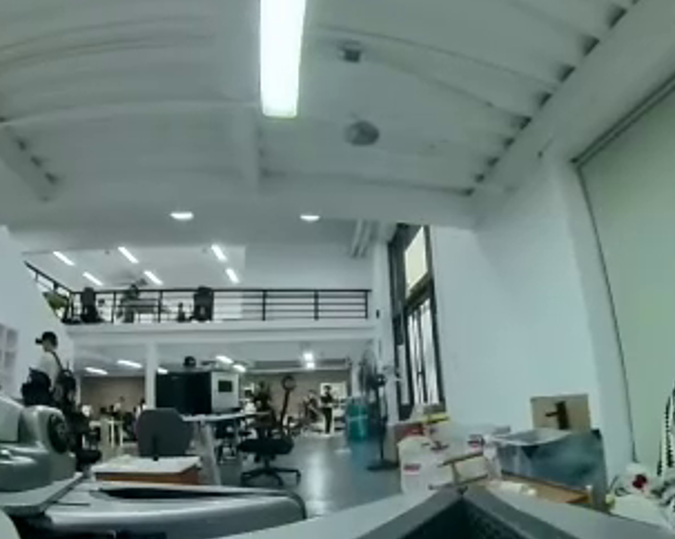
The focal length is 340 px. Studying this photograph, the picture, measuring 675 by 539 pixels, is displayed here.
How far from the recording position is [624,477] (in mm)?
1096

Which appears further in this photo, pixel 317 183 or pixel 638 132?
pixel 317 183

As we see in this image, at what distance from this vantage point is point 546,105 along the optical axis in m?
1.861

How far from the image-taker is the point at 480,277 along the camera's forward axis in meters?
2.898

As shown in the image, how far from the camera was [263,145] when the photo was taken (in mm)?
2546

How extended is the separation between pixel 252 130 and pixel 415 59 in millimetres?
1081

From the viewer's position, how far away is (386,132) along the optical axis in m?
2.353

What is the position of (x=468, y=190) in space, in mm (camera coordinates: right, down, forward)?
(1160, -762, 2945)

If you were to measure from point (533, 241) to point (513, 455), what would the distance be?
148.9cm

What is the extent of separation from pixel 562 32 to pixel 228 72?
1.816m

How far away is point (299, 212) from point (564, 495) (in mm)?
2677

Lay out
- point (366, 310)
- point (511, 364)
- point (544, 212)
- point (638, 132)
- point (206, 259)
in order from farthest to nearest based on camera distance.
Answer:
point (206, 259) > point (366, 310) > point (511, 364) > point (544, 212) > point (638, 132)

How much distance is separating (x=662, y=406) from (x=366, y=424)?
14.820ft

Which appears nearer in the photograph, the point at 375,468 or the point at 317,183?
the point at 317,183

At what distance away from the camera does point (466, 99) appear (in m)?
1.991

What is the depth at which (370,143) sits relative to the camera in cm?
193.6

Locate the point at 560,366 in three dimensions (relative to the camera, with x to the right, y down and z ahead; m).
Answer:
(1.341, 0.584, 1.695)

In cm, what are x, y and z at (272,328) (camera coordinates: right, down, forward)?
(-104.3, 91.2, 554.4)

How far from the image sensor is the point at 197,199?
2.779 meters

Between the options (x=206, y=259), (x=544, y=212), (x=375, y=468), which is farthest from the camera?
(x=206, y=259)

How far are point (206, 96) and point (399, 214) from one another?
1.665m

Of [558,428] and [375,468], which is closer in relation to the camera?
[558,428]

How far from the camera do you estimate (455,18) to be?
4.992ft
